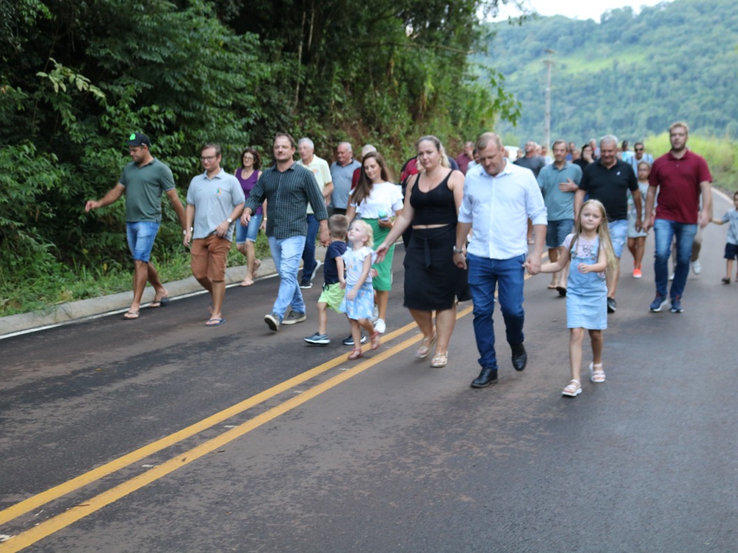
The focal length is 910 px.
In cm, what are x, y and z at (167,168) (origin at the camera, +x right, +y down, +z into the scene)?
(-238, -128, 1081)

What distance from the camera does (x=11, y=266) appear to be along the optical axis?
11.7 m

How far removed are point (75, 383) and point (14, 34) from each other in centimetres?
783

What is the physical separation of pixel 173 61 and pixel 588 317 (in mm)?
9967

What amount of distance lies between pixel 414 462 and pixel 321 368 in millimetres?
2537

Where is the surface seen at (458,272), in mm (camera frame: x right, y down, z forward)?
(753, -32, 7700)

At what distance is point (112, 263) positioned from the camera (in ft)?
45.0

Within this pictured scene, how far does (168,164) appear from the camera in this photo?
1499 centimetres

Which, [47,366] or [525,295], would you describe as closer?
[47,366]

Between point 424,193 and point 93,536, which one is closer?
point 93,536

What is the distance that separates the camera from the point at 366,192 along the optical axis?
9.34 metres

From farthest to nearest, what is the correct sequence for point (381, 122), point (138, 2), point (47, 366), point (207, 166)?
point (381, 122)
point (138, 2)
point (207, 166)
point (47, 366)

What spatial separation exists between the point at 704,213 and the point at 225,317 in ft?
18.1

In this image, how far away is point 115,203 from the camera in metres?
13.4

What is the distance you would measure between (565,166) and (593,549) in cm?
884

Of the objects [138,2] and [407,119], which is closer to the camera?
[138,2]

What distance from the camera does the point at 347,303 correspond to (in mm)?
8285

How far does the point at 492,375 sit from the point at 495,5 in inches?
844

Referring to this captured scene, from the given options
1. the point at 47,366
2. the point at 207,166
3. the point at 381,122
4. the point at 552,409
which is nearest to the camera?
the point at 552,409

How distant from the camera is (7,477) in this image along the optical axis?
5145 millimetres

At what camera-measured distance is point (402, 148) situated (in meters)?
29.7

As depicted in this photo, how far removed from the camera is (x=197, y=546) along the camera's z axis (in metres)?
4.23

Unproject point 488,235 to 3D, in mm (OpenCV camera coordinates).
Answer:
(938, -323, 7150)
